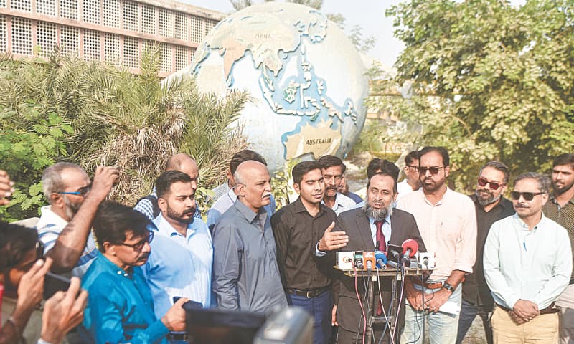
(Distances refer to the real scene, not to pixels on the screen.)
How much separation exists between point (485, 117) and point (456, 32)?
1.57 meters

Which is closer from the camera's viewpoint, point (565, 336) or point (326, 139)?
point (565, 336)

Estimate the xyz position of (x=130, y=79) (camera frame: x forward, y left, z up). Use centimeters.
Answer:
(638, 219, 130)

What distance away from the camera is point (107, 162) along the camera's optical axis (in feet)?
19.4

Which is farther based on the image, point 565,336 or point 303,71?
point 303,71

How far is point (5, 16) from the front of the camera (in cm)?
952

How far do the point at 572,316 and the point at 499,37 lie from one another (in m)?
5.29

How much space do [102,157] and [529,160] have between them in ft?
23.8

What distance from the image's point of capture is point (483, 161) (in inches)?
324

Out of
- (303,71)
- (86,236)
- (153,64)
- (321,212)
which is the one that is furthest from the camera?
(303,71)

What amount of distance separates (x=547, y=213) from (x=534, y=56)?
4.46m

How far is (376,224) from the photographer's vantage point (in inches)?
132

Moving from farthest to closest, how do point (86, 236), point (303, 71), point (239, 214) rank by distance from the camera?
point (303, 71) → point (239, 214) → point (86, 236)

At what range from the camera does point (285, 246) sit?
135 inches

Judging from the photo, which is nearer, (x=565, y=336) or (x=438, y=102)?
(x=565, y=336)

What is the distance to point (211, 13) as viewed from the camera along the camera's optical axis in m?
12.8

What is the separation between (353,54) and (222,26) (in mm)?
2489

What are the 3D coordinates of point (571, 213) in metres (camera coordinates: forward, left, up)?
(3.74, -2.35, -0.34)

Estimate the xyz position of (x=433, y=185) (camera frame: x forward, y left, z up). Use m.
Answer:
(3.65, -1.17, -0.11)

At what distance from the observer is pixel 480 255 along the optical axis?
372 centimetres

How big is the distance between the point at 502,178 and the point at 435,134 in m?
5.12

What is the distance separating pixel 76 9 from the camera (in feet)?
34.8

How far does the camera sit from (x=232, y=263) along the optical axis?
2842mm
